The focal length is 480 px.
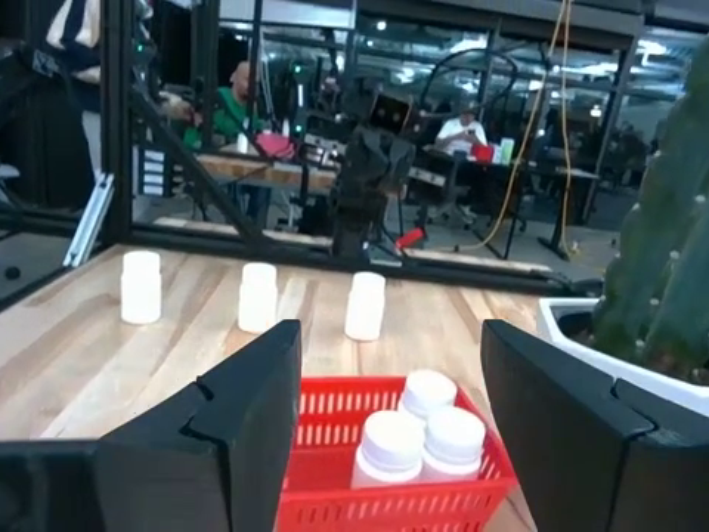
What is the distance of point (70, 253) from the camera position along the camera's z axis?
646 mm

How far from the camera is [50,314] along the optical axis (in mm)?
505

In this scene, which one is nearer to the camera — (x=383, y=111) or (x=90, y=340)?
(x=90, y=340)

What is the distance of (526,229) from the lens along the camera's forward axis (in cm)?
436.7

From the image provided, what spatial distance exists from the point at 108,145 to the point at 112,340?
0.36 metres

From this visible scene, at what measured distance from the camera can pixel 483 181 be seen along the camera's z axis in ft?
12.48

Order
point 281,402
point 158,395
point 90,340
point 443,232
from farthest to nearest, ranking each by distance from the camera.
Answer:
1. point 443,232
2. point 90,340
3. point 158,395
4. point 281,402

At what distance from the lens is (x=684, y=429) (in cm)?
6.1

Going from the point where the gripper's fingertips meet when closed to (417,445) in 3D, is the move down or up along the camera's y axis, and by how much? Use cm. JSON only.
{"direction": "down", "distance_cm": 8.6}

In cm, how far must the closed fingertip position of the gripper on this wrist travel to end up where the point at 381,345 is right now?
44.2

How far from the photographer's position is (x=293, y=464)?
0.34 meters

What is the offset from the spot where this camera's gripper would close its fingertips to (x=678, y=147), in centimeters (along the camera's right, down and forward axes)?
(15.8, -8.0, 13.8)

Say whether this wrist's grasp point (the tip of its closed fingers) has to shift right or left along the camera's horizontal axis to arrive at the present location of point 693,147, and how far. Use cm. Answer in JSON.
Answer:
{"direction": "right", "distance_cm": 16.2}

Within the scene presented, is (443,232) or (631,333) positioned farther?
(443,232)

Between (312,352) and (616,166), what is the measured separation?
4713mm

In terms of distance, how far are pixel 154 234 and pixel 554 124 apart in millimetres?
4146

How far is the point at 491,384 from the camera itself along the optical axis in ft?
0.33

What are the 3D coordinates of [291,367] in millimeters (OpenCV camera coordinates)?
(-12, 19, 91)

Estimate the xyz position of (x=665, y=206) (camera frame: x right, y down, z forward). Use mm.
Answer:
(167, -32, 255)

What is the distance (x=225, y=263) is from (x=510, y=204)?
3663 millimetres

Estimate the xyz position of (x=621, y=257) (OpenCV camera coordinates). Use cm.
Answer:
(15.7, -0.5, 28.1)

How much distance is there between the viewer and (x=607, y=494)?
0.214 feet

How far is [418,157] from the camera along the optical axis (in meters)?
0.58

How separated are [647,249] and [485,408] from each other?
0.23 metres

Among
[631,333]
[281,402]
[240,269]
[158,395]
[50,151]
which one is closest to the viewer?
[281,402]

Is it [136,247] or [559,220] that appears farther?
[559,220]

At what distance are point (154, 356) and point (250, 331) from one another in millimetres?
107
